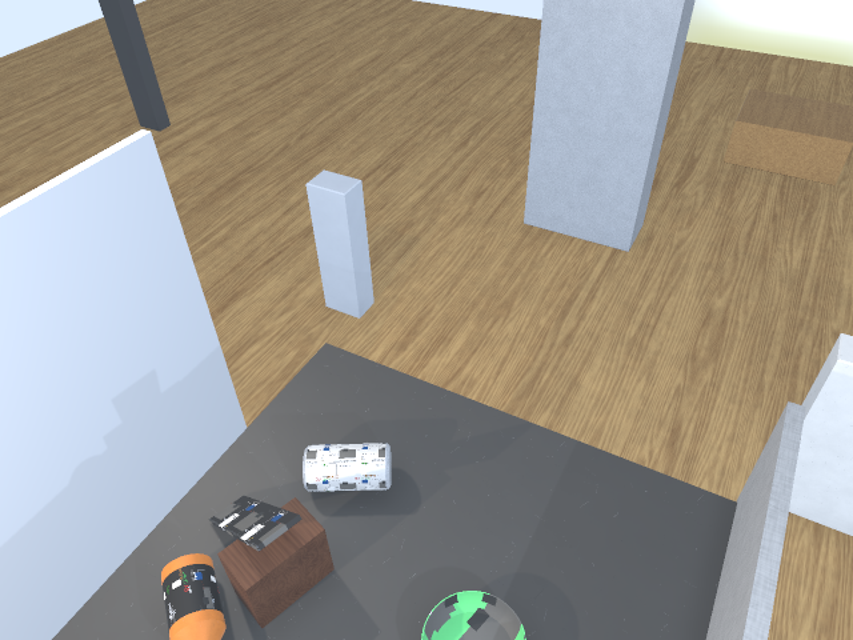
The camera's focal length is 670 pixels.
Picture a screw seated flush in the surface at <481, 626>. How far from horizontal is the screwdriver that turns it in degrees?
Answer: 90°
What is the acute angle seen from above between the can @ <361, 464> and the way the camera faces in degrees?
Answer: 90°
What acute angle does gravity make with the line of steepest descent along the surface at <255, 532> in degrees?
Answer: 48°
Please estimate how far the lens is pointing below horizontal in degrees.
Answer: 42°
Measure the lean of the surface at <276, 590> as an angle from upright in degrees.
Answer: 0°
